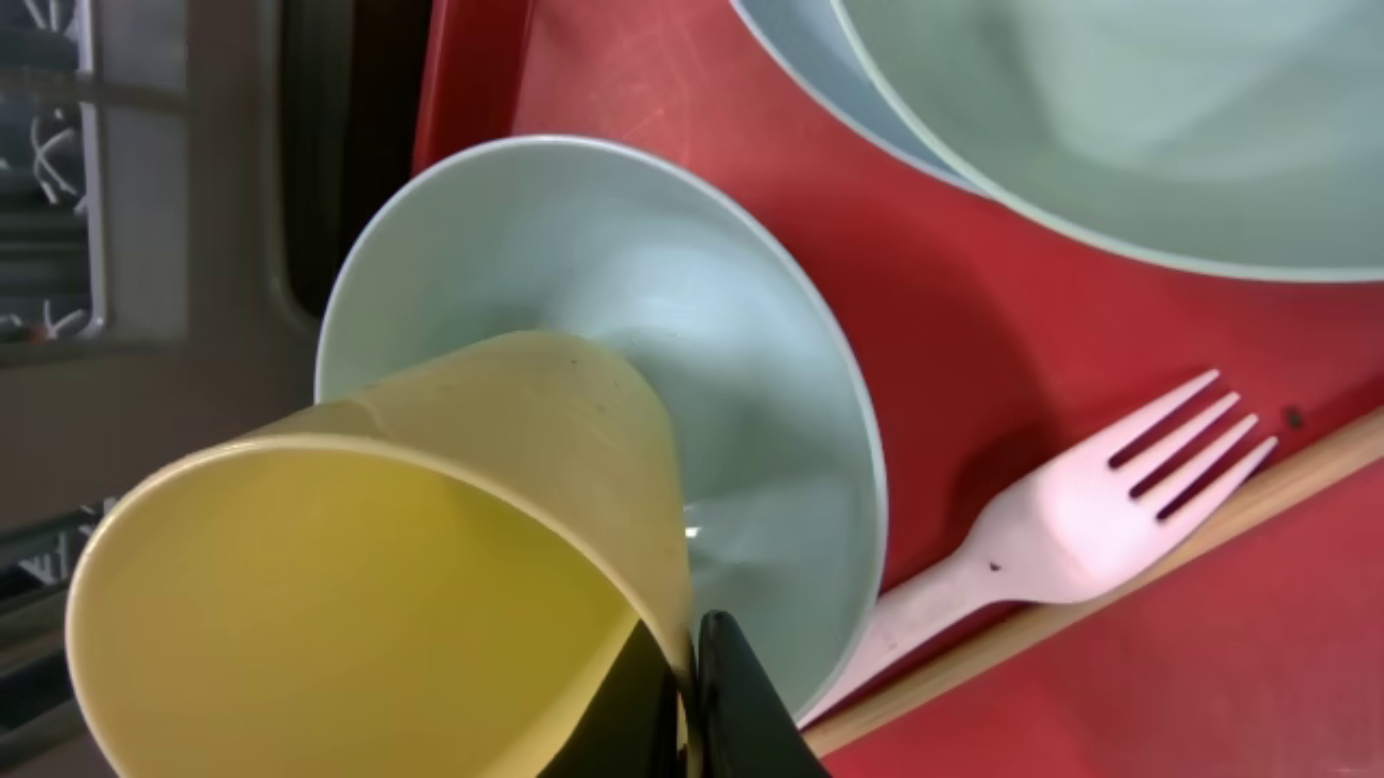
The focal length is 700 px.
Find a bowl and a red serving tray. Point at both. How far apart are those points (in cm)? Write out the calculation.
Bowl: pixel (554, 236), depth ~ 14.3 cm
Red serving tray: pixel (1021, 333), depth ~ 13.3 cm
Difference across the image ~ 9.3 cm
Depth difference = 14.3 - 13.3 = 1.0 cm
Distance = sqrt(difference across the image**2 + depth difference**2) = sqrt(9.3**2 + 1.0**2) = 9.4 cm
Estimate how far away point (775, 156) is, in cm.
14.5
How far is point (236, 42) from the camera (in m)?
0.14
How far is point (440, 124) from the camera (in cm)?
16.1
